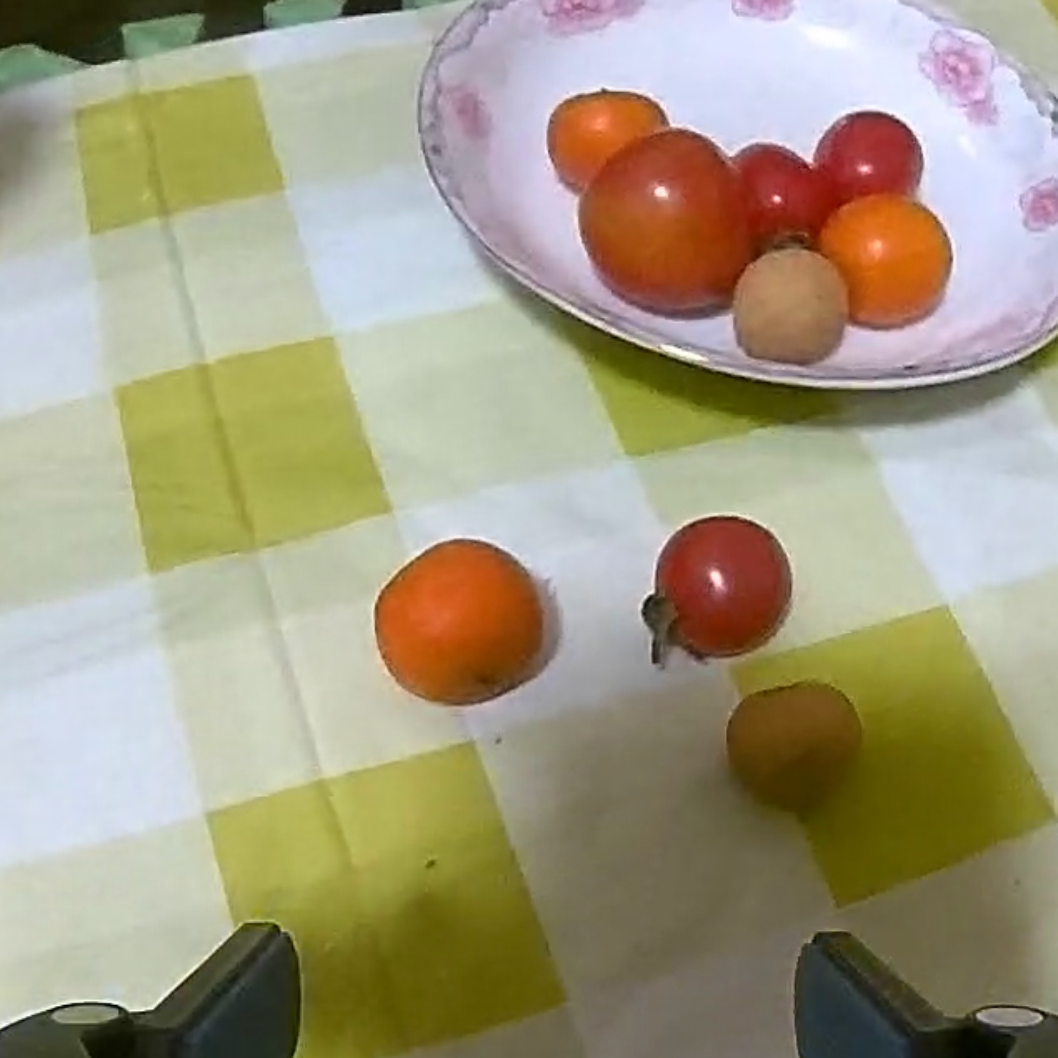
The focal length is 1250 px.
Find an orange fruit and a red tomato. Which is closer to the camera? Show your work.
Orange fruit: at (460, 622), depth ~ 23.3 cm
Red tomato: at (663, 224), depth ~ 27.1 cm
Comparison: 23.3 < 27.1
Closer to the camera: orange fruit
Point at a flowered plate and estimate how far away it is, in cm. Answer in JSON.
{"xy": [747, 35], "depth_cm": 34.5}
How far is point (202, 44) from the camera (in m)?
0.34
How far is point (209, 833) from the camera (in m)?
0.23
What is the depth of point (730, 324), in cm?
29.5
